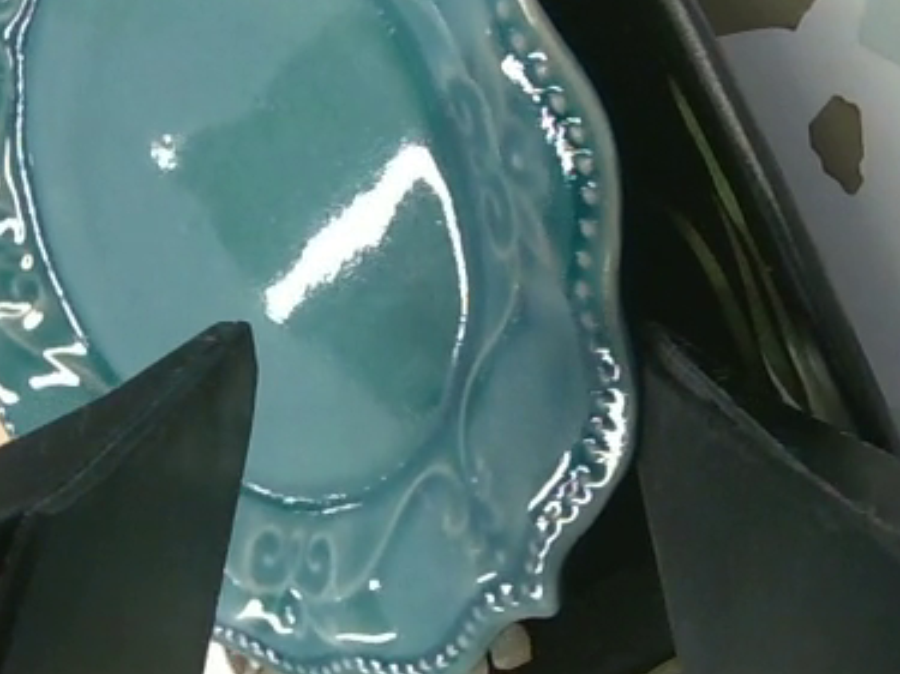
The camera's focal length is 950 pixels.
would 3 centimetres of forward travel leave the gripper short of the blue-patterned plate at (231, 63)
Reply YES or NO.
YES
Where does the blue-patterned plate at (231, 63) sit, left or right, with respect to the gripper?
Left, no doubt.
